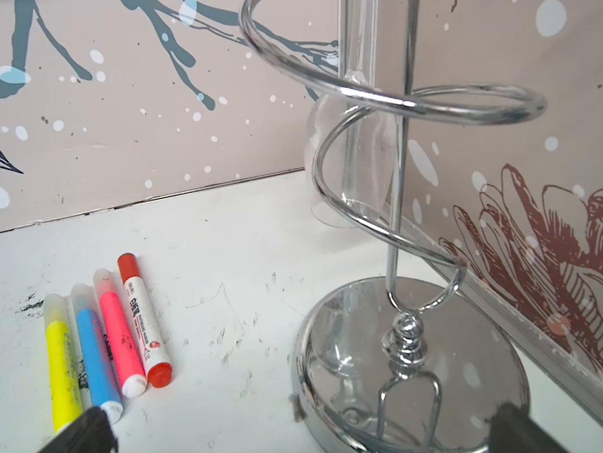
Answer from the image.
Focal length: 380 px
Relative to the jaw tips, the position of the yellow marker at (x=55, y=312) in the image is higher.
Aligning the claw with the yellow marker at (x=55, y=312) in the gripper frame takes 19 centimetres left and 12 centimetres down.
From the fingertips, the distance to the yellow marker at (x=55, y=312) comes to 29 centimetres.
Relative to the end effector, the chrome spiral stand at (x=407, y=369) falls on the right.
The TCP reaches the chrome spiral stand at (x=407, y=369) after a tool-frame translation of 7 centimetres right, 11 centimetres down and 11 centimetres forward.
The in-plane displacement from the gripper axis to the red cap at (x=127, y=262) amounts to 15 centimetres left and 11 centimetres down.
